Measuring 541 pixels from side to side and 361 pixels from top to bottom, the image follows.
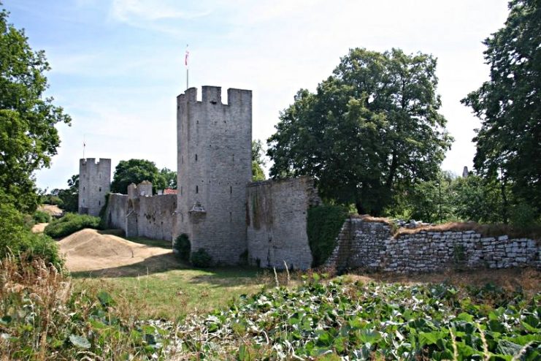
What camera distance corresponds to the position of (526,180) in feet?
50.1

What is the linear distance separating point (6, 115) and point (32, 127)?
3521 millimetres

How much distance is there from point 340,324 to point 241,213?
18.5 meters

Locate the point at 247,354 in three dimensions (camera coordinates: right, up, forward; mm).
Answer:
(-237, -1761, 4926)

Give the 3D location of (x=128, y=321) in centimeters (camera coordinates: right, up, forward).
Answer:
(-170, -169, 580)

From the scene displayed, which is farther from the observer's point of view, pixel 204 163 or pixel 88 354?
pixel 204 163

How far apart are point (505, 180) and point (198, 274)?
12.3 metres

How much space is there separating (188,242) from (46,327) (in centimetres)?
1941

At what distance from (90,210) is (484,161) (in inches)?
1635

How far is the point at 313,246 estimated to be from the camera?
18922mm

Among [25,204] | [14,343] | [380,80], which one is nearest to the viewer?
[14,343]

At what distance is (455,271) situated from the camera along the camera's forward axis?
13.5 metres

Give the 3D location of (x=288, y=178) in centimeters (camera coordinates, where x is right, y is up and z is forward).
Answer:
(76, 8, 2092)

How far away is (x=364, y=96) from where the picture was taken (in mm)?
21375

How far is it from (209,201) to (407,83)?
11.1 m

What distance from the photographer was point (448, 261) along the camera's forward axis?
14.0 m

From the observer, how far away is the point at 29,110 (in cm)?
2097

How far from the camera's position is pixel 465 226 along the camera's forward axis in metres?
13.9

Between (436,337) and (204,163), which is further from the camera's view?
(204,163)

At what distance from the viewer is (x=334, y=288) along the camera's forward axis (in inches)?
374

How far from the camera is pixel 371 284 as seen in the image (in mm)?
10062

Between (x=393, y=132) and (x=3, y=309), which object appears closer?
(x=3, y=309)

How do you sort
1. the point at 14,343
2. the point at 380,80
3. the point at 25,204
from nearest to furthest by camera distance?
the point at 14,343 < the point at 25,204 < the point at 380,80
